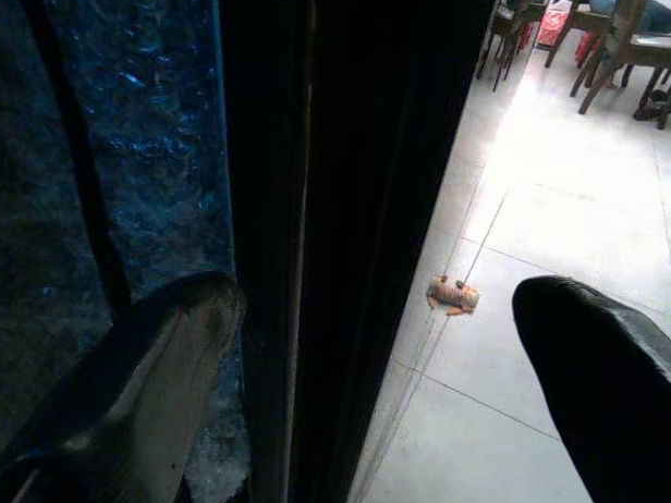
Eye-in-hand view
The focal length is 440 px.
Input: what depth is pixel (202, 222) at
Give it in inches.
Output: 5.7 in.
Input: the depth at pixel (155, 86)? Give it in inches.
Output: 4.6 in.
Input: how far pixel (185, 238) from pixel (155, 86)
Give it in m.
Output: 0.052 m.
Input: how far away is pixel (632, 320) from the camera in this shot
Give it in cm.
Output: 7.3 cm.
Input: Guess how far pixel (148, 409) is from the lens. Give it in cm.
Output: 6.1 cm.
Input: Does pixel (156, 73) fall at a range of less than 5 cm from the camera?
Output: No.
